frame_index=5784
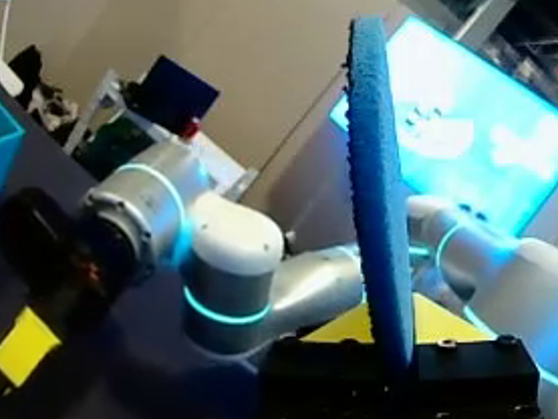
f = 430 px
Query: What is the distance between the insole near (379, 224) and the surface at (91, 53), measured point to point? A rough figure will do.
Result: 280 cm
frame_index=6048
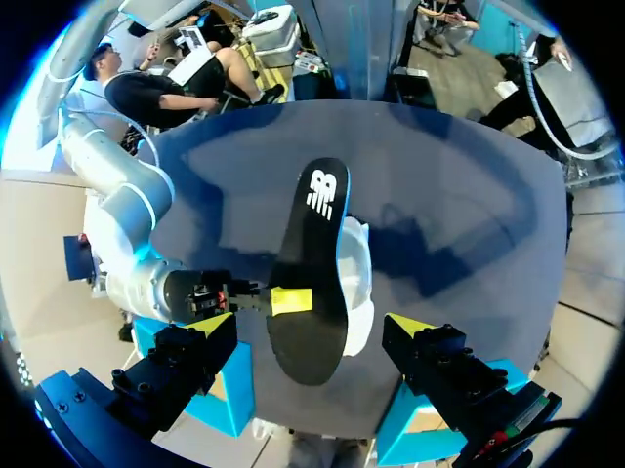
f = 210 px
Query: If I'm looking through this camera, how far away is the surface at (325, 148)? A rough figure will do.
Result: 43 cm
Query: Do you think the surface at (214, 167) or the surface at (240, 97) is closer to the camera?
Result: the surface at (214, 167)
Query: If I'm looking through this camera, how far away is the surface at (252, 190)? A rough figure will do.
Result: 47 cm
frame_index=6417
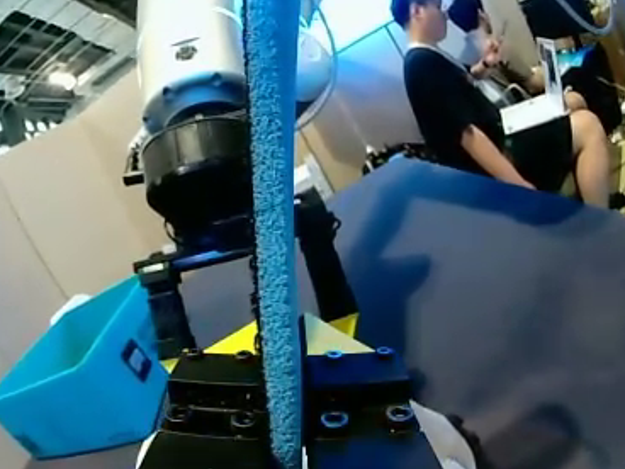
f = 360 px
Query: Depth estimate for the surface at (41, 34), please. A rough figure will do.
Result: 402 cm
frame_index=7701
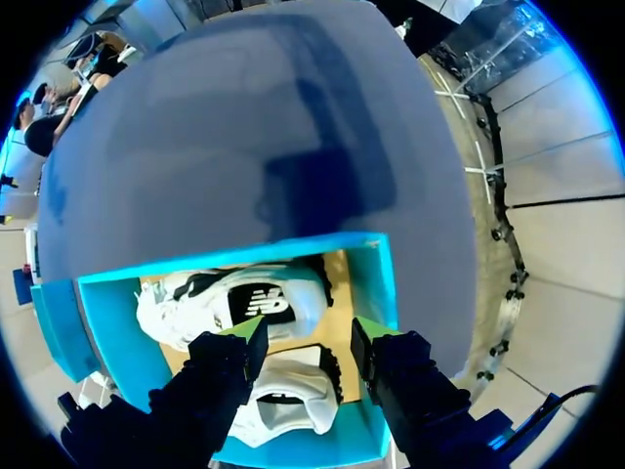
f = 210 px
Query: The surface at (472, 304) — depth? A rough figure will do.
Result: 28 cm
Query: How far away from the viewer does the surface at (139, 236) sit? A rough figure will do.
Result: 27 cm
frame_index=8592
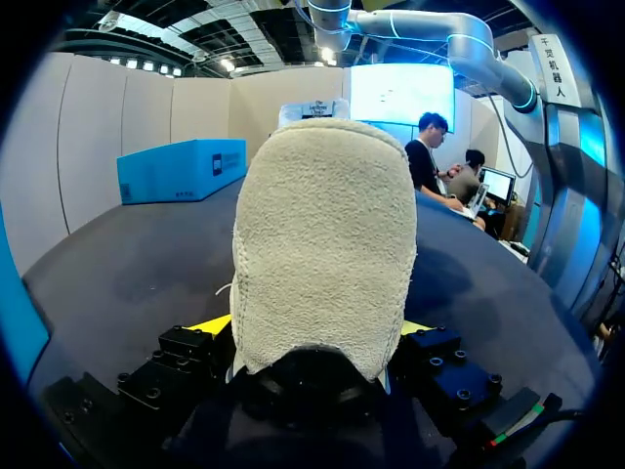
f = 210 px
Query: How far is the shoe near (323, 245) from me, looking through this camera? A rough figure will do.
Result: 6 cm
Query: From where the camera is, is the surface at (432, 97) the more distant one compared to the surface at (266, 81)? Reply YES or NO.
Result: NO
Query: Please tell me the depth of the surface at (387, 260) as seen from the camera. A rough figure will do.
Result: 6 cm
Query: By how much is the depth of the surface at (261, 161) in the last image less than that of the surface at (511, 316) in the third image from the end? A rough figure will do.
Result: 25 cm
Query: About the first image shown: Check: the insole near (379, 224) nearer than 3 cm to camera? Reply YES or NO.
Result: NO
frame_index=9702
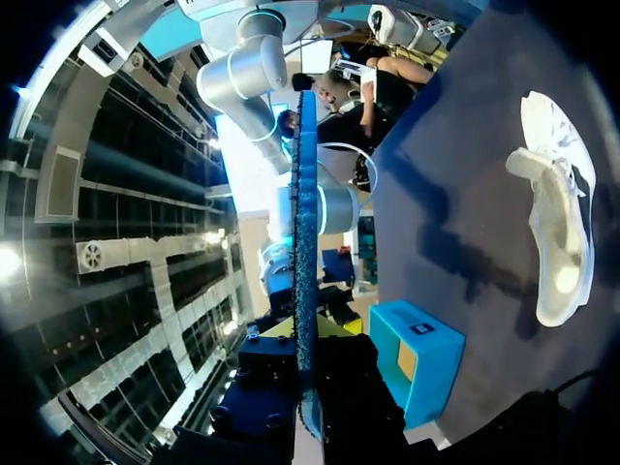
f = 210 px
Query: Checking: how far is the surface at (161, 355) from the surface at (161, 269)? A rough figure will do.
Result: 199 cm
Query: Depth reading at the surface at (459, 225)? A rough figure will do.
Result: 38 cm
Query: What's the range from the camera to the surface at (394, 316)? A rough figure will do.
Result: 55 cm
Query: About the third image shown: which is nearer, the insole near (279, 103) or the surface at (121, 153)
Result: the insole near (279, 103)
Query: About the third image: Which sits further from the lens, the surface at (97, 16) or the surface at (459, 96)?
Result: the surface at (97, 16)
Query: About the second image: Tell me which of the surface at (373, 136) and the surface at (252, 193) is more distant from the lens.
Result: the surface at (252, 193)
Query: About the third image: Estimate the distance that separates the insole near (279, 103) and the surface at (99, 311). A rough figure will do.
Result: 84 cm
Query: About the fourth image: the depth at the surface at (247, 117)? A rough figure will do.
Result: 27 cm
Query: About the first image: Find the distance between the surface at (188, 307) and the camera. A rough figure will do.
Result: 45 cm
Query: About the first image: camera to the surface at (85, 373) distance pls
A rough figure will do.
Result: 57 cm
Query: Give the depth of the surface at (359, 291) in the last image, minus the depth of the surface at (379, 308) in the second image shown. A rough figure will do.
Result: 141 cm
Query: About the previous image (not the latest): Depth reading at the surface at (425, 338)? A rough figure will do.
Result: 7 cm
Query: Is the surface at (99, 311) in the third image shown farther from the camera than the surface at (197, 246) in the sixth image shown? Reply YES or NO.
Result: NO
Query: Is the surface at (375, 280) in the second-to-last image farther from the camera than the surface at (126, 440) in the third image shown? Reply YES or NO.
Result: NO
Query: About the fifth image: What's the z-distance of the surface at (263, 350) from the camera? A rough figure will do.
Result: 6 cm
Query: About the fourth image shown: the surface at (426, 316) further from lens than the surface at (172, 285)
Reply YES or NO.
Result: YES
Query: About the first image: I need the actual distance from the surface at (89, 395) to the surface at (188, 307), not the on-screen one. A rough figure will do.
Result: 27 cm
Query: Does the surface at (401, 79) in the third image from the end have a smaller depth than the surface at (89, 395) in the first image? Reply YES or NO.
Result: YES
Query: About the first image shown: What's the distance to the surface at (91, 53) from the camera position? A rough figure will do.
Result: 240 cm
